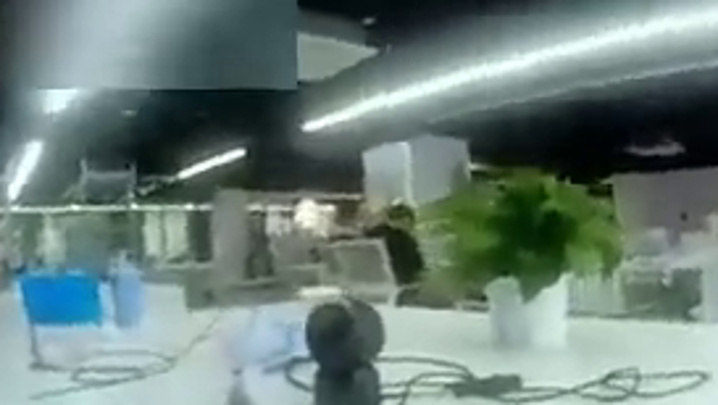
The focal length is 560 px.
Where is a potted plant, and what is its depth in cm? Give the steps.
Pixel: (527, 227)
Edges: (473, 291), (606, 201)
Span in the image = sqrt((606 - 473)**2 + (291 - 201)**2) = 161 px
Physical span ~ 27.3 cm
Depth = focal length * physical span / span in the image = 560 * 27.3 / 161 = 95.0 cm
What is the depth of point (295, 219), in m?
5.263
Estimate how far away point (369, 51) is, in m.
3.945
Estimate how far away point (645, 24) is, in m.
3.591
